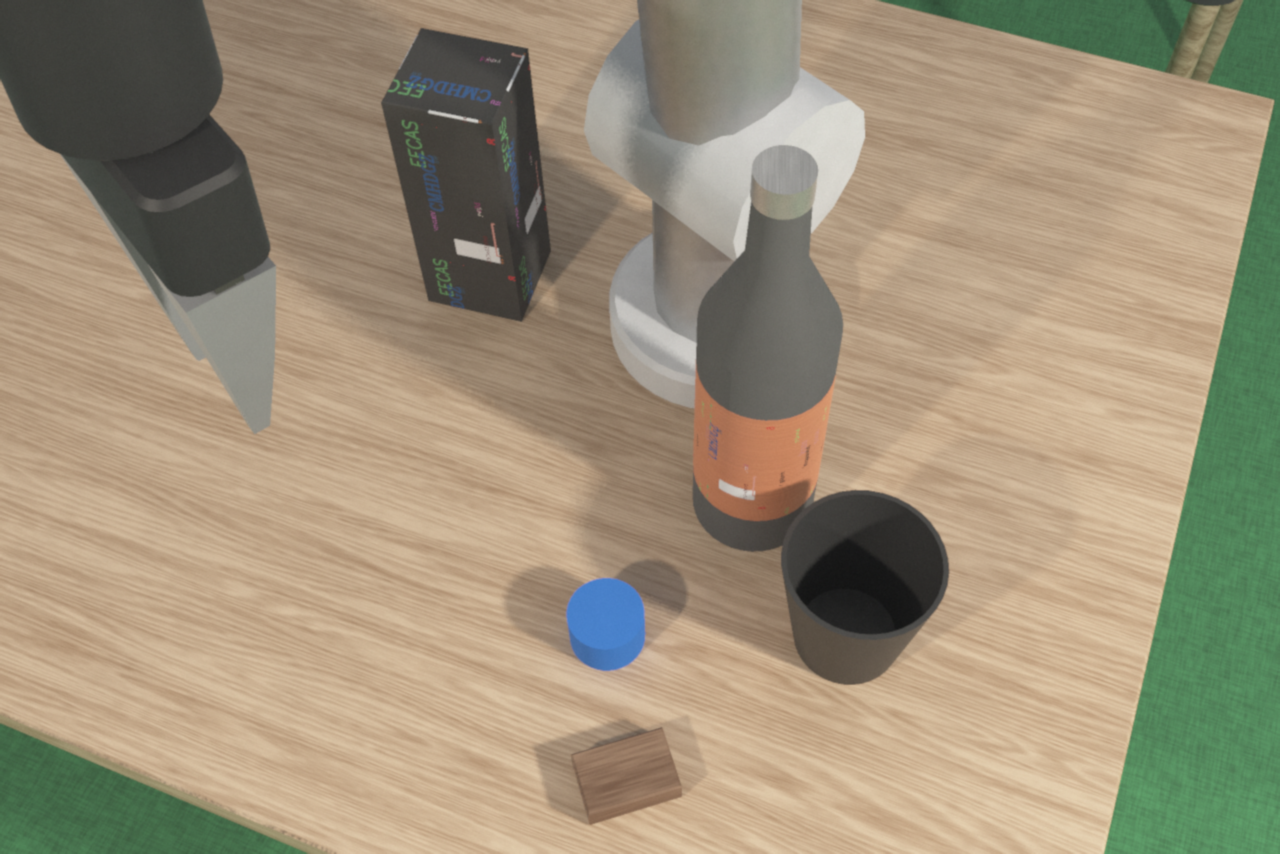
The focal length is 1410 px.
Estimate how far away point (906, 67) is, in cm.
109.1
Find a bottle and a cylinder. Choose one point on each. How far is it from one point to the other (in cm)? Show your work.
Bottle: at (765, 366), depth ≈ 70.7 cm
Cylinder: at (606, 624), depth ≈ 81.1 cm
Difference across the image ≈ 16.6 cm
Depth difference = 81.1 - 70.7 = 10.4 cm
Distance = sqrt(difference across the image^2 + depth difference^2) = sqrt(16.6^2 + 10.4^2) = 19.6 cm
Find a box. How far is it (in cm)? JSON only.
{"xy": [470, 170], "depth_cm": 84.6}
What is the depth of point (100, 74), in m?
0.435
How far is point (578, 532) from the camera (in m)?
0.879
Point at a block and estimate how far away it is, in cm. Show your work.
Position in the image: (626, 775)
Edge pixels: (580, 789), (673, 761)
Span in the image = sqrt((673 - 580)^2 + (789 - 761)^2) = 97 px
Actual span ≈ 5.4 cm
Depth = focal length * actual span / span in the image = 1410 * 5.4 / 97 = 78.5 cm
